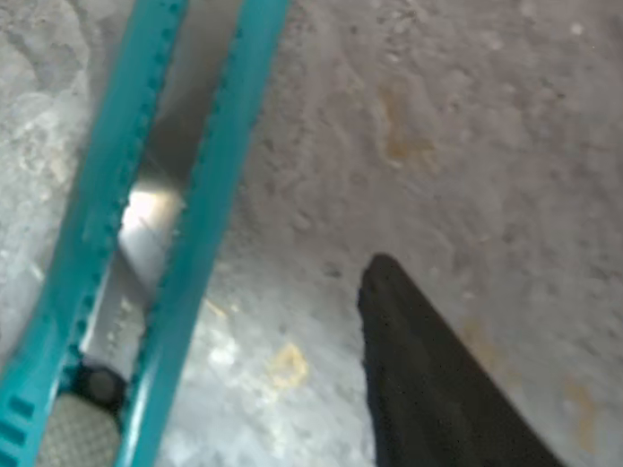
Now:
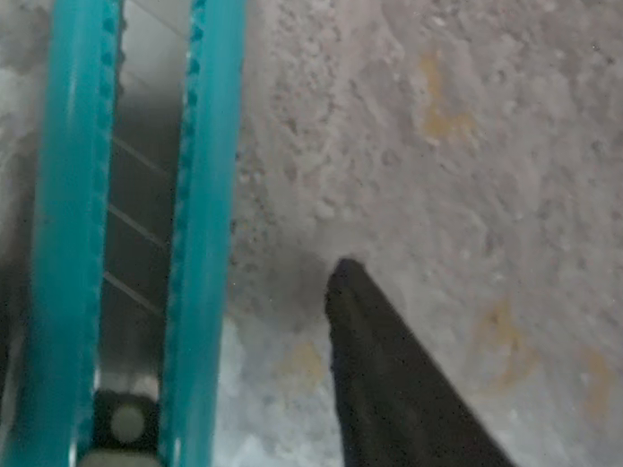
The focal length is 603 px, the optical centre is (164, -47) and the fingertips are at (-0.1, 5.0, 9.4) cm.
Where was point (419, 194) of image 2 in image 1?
[386, 212]
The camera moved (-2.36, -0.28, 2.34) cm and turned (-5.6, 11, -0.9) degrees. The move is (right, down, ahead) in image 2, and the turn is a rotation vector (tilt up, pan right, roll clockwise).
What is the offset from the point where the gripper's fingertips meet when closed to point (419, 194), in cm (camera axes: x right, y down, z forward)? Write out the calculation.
Same point in image 1: (386, 212)
Lens distortion: small
Without the rotation = (386, 212) rotated by (5.6, -11, 0.9) degrees = (253, 137)
Disparity in x = 253 - 419 = -166 px
Pixels from centre = 253 - 164 = 89 px
Depth = (focal length * move right - pixels from centre * move ahead) / disparity = (603 * (-2.36) - 89 * 2.34) / (-166) = (-1423.08 - 208.26) / (-166) = -1631.34 / (-166) = 9.8 cm
Right of the camera ~ 4.2 cm
Down from the camera ~ 3.7 cm
Offset = (right, down, depth) - fingertips = (4.2, 3.7, 9.8) - (-0.1, 5.0, 9.4) = (4.3, -1.3, 0.4) cm
Between the fingers? maybe
